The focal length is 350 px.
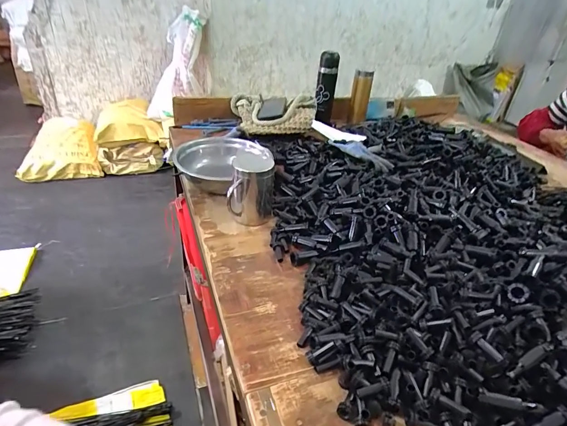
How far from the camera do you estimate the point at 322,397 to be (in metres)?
0.409

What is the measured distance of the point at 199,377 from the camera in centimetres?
120.9

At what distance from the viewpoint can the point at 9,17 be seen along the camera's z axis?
215.8 centimetres

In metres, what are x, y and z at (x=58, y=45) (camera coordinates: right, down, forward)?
(-1.441, -1.069, 2.245)

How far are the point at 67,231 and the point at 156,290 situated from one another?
0.623 metres

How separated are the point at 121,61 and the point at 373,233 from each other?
2.521m

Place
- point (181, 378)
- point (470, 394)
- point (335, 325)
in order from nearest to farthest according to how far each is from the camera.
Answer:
point (470, 394) < point (335, 325) < point (181, 378)

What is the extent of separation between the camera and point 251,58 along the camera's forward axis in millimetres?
2377

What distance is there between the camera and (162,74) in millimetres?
2270

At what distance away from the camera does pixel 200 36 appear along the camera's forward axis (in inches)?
93.68

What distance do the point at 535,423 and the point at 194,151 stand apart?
30.39 inches

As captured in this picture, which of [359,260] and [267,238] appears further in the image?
[267,238]

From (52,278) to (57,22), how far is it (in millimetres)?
1608

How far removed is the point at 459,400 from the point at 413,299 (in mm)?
123

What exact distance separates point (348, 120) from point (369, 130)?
4.27 inches

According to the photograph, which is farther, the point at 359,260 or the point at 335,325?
the point at 359,260

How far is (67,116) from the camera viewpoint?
2267 mm

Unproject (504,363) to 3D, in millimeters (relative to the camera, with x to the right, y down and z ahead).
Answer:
(257, 175, 409)

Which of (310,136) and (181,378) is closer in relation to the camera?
(310,136)

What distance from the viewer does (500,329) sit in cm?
43.4

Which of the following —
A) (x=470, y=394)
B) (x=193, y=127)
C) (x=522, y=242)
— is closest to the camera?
(x=470, y=394)

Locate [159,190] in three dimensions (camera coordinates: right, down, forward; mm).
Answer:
(-748, -138, 2117)

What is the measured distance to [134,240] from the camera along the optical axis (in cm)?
165.4
